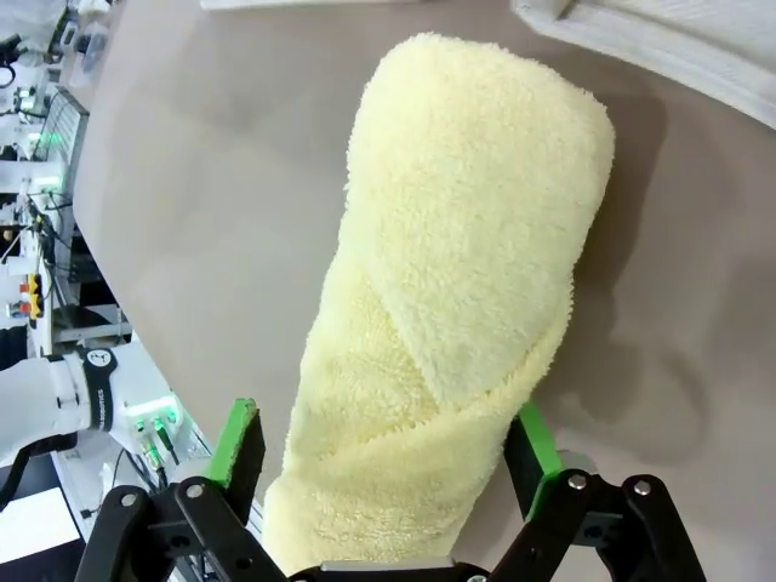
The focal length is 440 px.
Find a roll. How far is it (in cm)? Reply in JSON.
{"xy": [461, 279], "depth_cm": 11.5}
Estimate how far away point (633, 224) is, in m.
0.136
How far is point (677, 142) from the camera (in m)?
0.123
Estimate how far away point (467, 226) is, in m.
0.113
